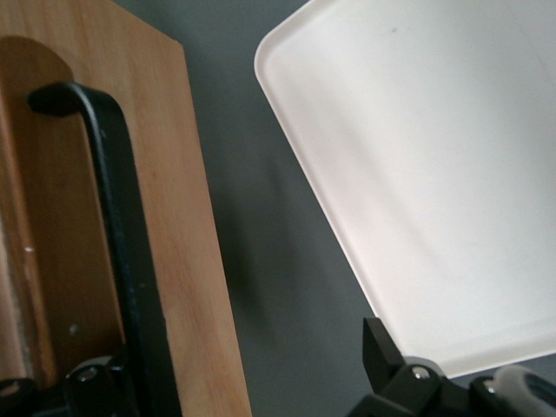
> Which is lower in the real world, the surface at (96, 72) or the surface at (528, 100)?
the surface at (528, 100)
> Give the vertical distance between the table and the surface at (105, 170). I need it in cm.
26.4 centimeters
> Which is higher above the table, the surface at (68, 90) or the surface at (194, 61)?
the surface at (68, 90)
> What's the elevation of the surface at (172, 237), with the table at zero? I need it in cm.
20.7 centimeters
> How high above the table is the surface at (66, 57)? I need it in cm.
24.7 centimeters
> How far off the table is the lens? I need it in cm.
34.7 centimeters
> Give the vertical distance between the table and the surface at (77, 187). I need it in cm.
25.7 centimeters
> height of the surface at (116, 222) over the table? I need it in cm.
26.4 centimeters
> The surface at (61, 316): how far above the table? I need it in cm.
27.3 centimeters
